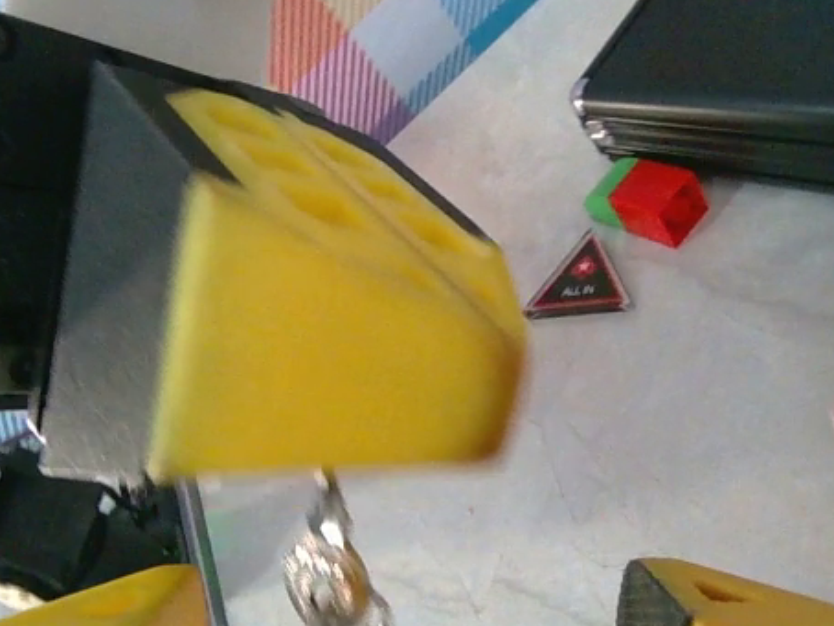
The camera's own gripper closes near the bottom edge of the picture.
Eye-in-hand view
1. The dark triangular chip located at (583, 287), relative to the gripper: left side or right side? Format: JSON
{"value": "right"}
